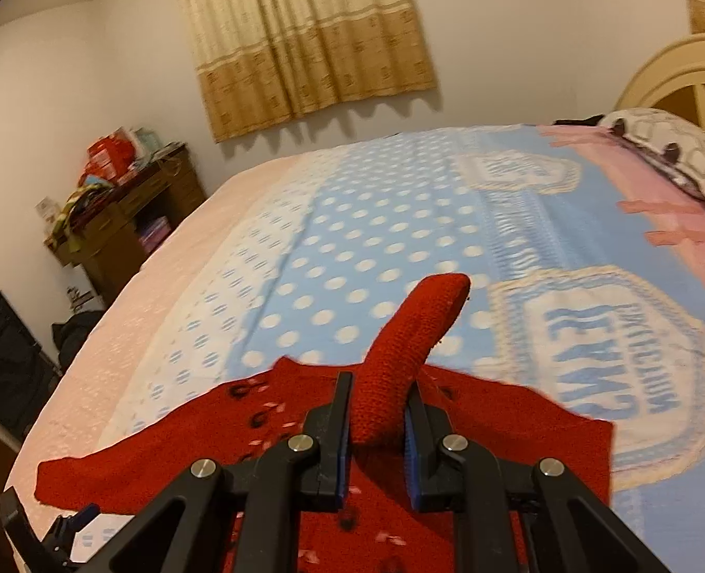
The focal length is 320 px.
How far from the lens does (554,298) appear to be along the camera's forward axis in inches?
14.36

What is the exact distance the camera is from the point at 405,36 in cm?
137.1

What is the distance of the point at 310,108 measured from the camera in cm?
173.1

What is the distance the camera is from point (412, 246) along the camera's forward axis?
535 mm

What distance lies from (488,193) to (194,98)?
2.17 metres

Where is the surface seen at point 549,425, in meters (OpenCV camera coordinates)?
(0.188, 0.133, 0.247)

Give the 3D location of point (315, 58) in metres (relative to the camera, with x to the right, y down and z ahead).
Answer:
(-0.237, -1.319, 1.515)

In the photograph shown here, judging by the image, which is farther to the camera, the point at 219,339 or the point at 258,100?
the point at 258,100

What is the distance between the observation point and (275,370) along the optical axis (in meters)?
0.39

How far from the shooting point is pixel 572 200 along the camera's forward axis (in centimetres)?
52.1

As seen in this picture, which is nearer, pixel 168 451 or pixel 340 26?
pixel 168 451

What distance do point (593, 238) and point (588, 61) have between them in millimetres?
1602

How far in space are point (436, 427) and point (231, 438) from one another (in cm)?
33.3

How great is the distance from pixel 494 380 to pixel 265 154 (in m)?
2.15

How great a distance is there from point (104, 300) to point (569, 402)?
221.8 centimetres

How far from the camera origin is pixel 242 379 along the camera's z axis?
39.7cm

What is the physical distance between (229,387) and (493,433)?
1.061 ft

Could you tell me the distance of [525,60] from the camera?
131.8cm

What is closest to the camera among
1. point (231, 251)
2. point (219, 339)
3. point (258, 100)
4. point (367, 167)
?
point (219, 339)

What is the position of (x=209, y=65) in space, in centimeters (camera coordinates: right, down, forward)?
(-96.3, -145.1, 158.6)

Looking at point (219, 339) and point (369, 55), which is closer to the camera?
point (219, 339)

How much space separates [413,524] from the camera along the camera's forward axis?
0.21m

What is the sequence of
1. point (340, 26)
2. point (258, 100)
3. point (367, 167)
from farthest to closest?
point (258, 100) → point (340, 26) → point (367, 167)
